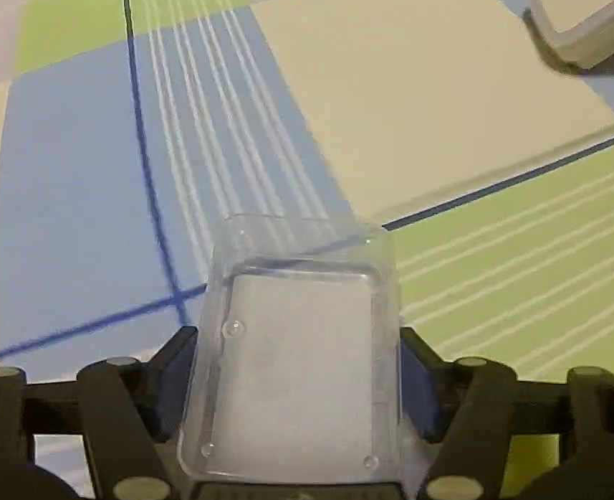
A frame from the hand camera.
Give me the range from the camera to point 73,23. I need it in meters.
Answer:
I'd say 0.290 m.
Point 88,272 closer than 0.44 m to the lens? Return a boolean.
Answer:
true
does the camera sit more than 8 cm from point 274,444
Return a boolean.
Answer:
true
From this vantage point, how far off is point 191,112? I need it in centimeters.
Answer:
Roughly 23.8 cm.
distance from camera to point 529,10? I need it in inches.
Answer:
Approximately 10.9 in.
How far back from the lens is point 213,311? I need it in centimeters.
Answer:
The camera is 17.1 cm from point 213,311.
